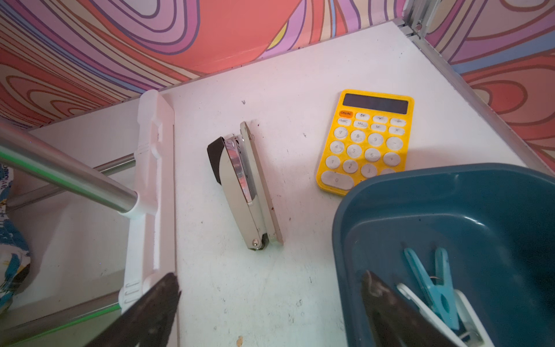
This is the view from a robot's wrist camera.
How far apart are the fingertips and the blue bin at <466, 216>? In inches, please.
about 8.1 in
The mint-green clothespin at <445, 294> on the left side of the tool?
no
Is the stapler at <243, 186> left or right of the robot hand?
left
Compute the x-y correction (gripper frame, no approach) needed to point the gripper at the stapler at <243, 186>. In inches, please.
1.2 in to the left, 0.9 in down
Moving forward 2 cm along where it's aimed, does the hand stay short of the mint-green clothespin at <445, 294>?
yes
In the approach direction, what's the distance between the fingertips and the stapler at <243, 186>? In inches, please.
about 5.1 in
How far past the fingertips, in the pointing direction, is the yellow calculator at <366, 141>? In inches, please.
about 6.3 in
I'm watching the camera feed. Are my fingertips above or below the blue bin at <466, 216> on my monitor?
below
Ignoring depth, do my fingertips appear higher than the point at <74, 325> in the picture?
yes
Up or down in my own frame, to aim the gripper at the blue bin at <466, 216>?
down
